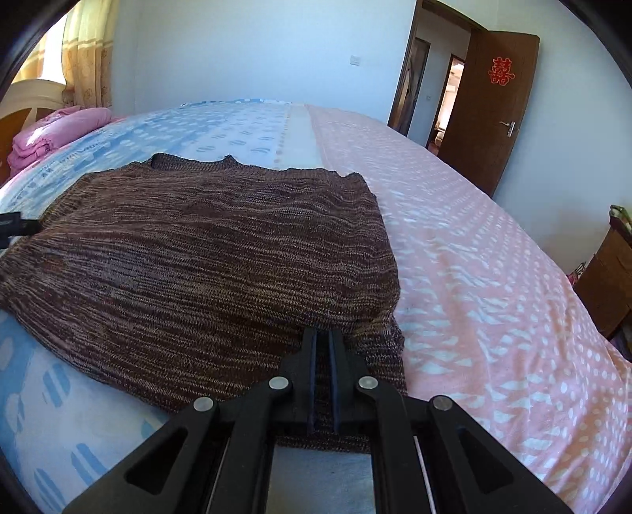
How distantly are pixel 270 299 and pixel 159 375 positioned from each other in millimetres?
68

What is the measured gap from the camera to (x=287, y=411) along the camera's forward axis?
0.216ft

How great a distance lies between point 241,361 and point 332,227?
0.373 ft

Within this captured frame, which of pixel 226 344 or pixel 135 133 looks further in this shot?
pixel 135 133

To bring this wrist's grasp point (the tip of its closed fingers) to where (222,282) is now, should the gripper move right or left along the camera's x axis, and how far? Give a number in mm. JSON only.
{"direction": "left", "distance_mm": 54}

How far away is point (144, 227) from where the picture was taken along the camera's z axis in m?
0.144

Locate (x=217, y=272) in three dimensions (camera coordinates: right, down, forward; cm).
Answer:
(-5.7, 0.0, 12.9)

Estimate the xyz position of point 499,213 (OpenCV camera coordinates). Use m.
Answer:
(0.325, -0.105, 0.339)

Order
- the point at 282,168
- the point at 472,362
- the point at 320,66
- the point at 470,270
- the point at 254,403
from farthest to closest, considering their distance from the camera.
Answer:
the point at 320,66, the point at 282,168, the point at 470,270, the point at 472,362, the point at 254,403

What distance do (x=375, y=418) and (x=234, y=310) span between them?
0.082 m

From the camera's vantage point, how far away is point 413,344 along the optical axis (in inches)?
4.89

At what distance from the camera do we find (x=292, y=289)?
12.8 centimetres

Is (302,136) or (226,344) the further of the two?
(302,136)

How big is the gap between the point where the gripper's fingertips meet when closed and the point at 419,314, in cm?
6.3

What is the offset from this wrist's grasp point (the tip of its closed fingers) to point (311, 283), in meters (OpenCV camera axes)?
(-0.005, -0.030, 0.004)

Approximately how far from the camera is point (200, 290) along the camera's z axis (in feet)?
0.388

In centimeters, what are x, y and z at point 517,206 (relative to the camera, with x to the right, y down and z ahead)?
(164.7, -53.8, 145.8)

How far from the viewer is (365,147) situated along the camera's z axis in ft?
1.464

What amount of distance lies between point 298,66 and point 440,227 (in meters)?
2.136

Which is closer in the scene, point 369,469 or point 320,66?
point 369,469

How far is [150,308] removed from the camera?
0.106 metres

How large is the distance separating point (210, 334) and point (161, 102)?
252.9 cm

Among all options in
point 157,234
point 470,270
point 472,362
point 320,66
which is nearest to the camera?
point 472,362

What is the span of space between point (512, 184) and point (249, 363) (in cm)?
231.2

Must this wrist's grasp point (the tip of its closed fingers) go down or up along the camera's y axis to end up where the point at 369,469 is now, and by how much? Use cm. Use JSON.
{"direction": "down", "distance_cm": 4.5}

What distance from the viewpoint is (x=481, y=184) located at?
1.768m

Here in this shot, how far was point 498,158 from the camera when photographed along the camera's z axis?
1506 millimetres
